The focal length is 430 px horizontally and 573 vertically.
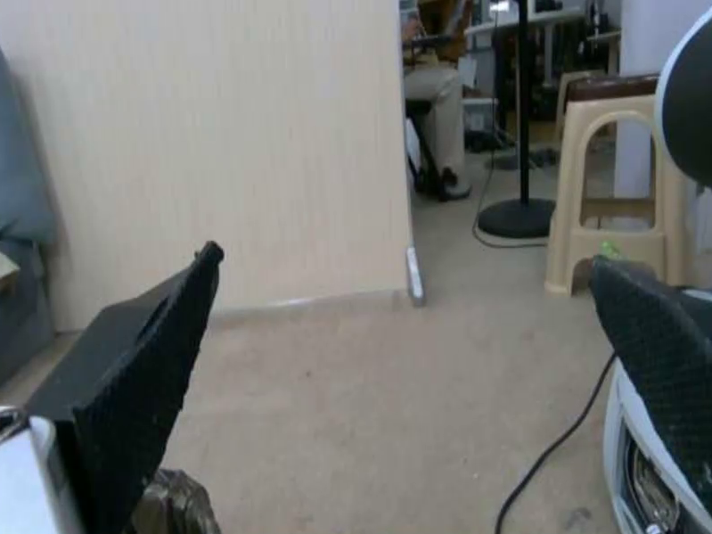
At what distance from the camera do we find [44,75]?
4.133 ft

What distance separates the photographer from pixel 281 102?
1269 millimetres

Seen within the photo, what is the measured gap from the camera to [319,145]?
1.294 metres

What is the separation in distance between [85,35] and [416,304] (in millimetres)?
1092

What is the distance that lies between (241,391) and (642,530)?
2.648ft

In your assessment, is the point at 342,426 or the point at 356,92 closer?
the point at 342,426

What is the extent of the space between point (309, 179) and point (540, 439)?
0.844m

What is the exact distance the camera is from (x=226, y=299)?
1.402m

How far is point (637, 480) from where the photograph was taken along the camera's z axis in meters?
0.500

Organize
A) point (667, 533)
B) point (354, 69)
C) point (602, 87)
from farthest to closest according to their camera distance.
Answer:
1. point (354, 69)
2. point (602, 87)
3. point (667, 533)

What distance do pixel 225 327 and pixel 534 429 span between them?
895 mm

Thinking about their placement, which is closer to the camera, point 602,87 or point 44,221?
point 602,87

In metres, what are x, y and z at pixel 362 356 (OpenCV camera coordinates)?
(0.017, 0.166, 1.079)

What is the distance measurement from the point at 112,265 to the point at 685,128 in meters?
1.455

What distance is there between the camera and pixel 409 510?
0.670 meters

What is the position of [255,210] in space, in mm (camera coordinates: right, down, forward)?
(-304, -128, 1335)

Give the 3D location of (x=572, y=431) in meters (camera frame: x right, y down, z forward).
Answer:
(0.390, 0.221, 0.756)

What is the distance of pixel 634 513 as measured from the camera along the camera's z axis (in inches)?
19.75

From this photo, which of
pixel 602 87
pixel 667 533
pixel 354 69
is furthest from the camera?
pixel 354 69

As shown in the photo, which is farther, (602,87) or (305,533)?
(602,87)

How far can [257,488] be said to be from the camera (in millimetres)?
762

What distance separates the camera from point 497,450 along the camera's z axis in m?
0.747

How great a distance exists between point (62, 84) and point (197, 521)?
50.21 inches
